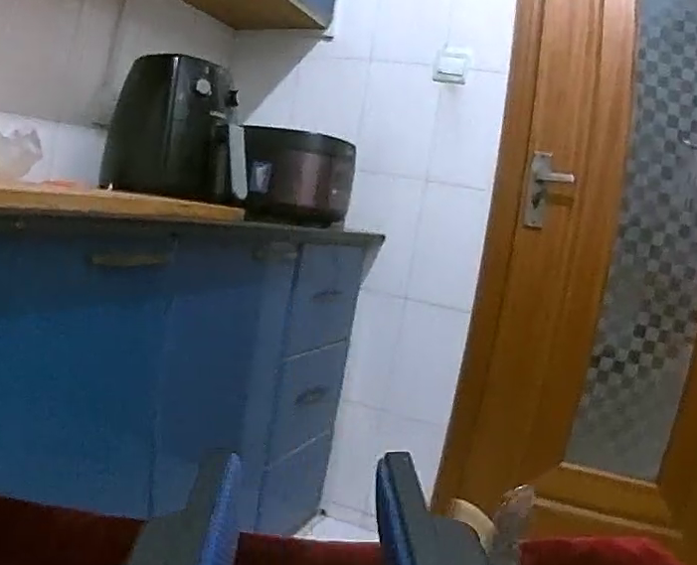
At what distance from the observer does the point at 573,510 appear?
1.375m

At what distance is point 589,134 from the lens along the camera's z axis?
1.349 metres

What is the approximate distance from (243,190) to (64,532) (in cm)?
83.1

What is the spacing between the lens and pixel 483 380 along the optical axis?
146.1 cm

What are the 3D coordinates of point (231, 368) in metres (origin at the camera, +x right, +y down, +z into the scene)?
(-0.200, 0.147, 1.029)

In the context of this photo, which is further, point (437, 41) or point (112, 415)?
point (437, 41)

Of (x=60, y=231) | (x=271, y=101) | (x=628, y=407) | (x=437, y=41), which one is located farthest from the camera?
(x=271, y=101)

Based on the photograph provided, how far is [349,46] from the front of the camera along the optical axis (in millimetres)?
1543

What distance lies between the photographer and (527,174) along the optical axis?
1.405m

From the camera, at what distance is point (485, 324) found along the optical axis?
145.5 centimetres

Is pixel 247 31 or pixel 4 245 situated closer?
pixel 4 245

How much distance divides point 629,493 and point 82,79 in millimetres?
1589

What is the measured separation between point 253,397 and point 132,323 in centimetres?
40.8

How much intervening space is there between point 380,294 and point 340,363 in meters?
0.202

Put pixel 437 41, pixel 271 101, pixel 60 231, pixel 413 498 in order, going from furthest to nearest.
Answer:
pixel 271 101 > pixel 437 41 > pixel 60 231 > pixel 413 498

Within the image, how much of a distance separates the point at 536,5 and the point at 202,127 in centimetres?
88.4

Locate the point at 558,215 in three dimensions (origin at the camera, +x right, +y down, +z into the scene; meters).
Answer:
(0.495, -0.159, 1.386)

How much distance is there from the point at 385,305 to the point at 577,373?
50.7 centimetres

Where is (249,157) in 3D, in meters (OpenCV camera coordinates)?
(-0.221, -0.282, 1.347)

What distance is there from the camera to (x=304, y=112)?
5.235 ft

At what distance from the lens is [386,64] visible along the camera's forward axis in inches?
59.56

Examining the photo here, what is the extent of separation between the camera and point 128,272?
2.421 ft

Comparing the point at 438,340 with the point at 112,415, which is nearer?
the point at 112,415
